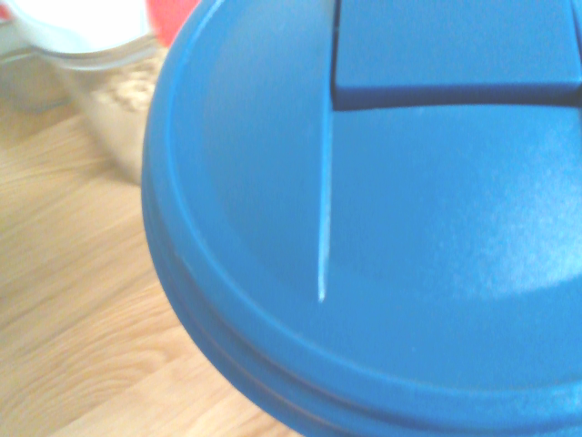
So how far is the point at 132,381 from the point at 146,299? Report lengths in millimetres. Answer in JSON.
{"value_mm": 48}

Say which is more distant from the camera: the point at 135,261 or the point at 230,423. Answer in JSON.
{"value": "point at 135,261"}

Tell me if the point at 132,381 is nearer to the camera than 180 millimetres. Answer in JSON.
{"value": false}

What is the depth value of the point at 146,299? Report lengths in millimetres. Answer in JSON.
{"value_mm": 333}

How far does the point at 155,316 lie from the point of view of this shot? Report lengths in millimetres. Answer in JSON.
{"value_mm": 327}

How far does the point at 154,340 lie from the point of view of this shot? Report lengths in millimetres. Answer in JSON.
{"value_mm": 321}

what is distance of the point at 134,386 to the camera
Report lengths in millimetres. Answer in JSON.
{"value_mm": 309}

